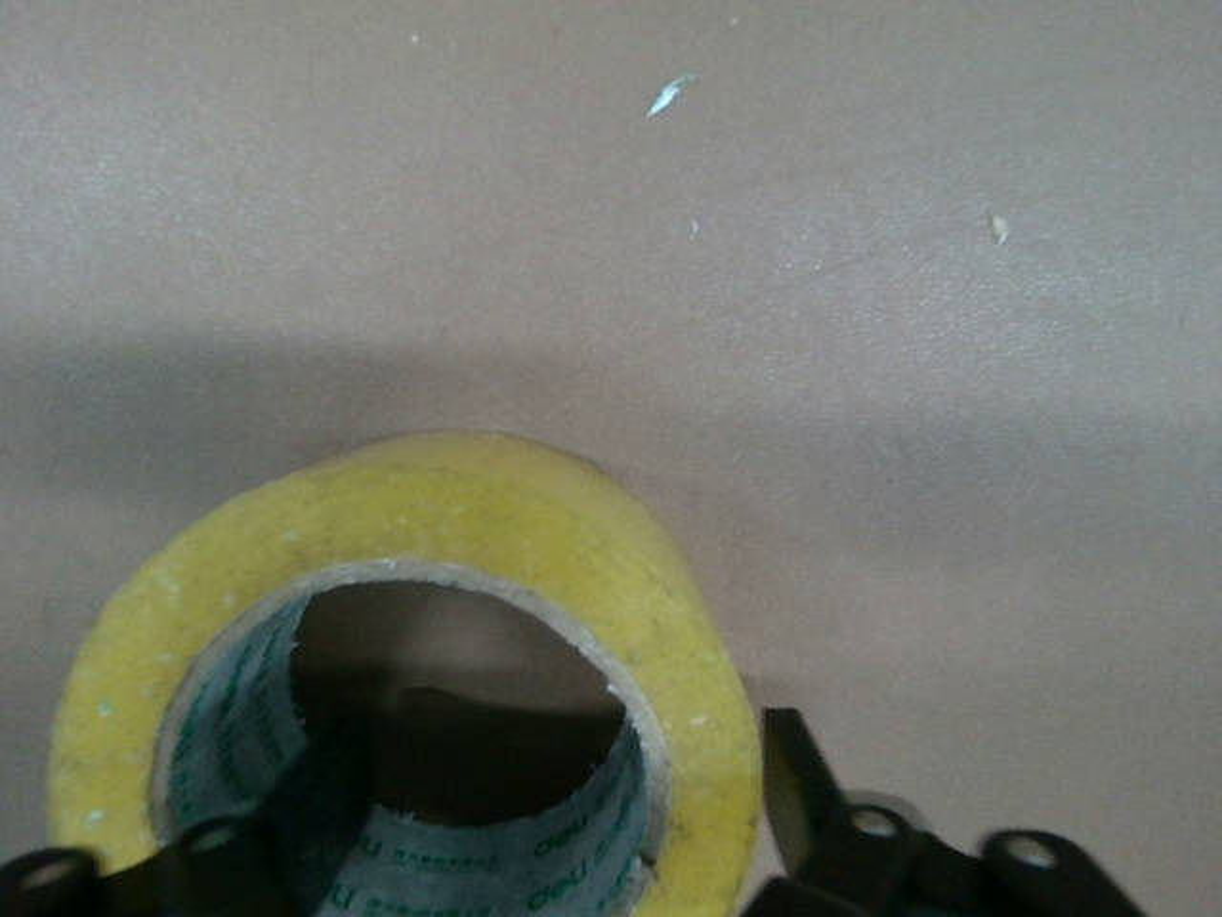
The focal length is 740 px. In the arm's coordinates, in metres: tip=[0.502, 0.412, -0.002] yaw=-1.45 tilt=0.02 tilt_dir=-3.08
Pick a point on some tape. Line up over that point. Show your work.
Tape: at (176, 725)
Spot straight below the gripper: (567, 730)
Error right in the image ≈ -0.056 m
Error up in the image ≈ 0.027 m
Image right, in the arm's axes = (cos(yaw), sin(yaw)) = (cos(-1.45), sin(-1.45)) = (0.121, -0.993)
Image up, in the arm's axes = (-sin(yaw), cos(yaw)) = (0.993, 0.121)
Move = error right × image right + error up × image up = -0.056 × (0.121, -0.993) + 0.027 × (0.993, 0.121) = (0.020, 0.059) m
Goal = tip + move = (0.502, 0.412) + (0.020, 0.059) = (0.522, 0.471) m
Length of the move = √(0.020² + 0.059²) = 0.062 m
Lined up to begin with (within 0.02 m)? 0.062 ≥ 0.02, so no
